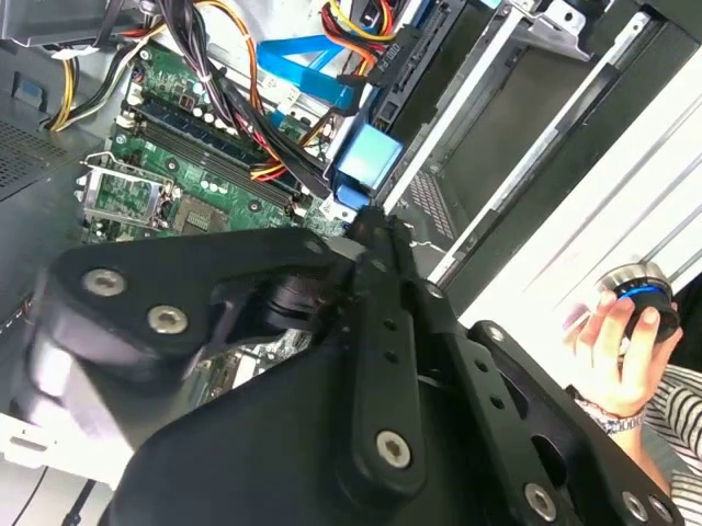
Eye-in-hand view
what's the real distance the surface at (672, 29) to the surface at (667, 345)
About 352 mm, straight-line.

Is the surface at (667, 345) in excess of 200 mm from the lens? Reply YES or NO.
YES.

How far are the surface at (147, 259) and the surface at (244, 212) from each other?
Roughly 312 mm in a straight line.

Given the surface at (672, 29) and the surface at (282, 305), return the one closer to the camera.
Should be the surface at (282, 305).

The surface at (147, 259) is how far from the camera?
Roughly 80 mm from the viewpoint.

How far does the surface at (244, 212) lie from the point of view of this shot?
About 384 mm from the camera.

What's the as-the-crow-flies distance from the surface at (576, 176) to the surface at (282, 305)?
Around 157 mm, point to point.

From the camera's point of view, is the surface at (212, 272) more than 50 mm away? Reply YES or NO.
YES.

